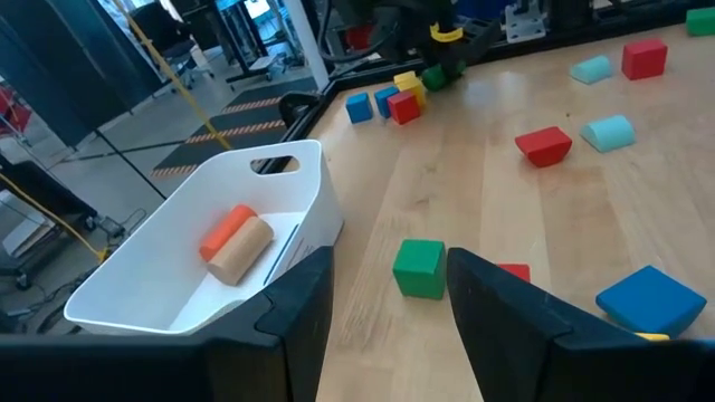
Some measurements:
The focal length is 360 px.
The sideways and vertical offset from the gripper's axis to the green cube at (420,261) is 0.030 m right and 0.065 m down.
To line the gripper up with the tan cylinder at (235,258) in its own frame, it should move 0.120 m left and 0.096 m down.
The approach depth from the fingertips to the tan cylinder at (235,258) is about 0.183 m.
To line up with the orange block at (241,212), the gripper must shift left.
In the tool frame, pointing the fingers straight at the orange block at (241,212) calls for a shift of 0.129 m left and 0.075 m down.
